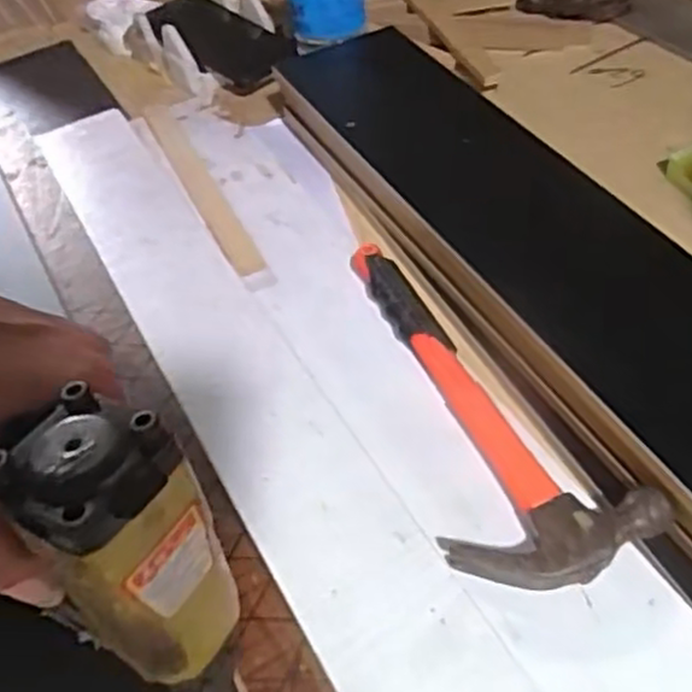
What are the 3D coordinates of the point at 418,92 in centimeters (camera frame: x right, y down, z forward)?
(5.4, -18.5, 57.1)

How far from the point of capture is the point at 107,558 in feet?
0.73

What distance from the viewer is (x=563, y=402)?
16.94 inches

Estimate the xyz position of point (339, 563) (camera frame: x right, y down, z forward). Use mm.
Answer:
(-2, 101, 384)

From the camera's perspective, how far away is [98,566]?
22.4 cm

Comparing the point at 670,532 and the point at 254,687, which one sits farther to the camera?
the point at 670,532

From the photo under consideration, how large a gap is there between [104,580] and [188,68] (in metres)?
0.59

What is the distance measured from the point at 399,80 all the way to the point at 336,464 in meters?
0.31

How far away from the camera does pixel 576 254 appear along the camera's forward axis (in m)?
0.60

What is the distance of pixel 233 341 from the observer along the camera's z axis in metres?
0.48

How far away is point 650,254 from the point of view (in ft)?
1.87

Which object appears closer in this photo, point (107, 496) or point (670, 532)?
point (107, 496)

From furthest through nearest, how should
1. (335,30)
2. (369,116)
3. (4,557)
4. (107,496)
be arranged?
(335,30) > (369,116) > (4,557) > (107,496)

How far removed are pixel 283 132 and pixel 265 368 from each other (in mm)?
286

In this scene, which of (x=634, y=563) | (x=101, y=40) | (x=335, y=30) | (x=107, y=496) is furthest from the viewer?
(x=101, y=40)

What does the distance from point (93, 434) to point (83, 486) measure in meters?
0.02

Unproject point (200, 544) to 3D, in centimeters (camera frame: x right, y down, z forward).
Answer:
(-4.3, 6.0, 25.5)

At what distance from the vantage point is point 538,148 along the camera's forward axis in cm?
53.5

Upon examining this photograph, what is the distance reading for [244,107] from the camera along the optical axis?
712 millimetres

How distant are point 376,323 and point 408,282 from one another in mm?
36

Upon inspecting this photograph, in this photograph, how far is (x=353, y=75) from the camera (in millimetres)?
616

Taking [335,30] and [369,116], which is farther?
[335,30]

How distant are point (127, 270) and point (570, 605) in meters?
0.34
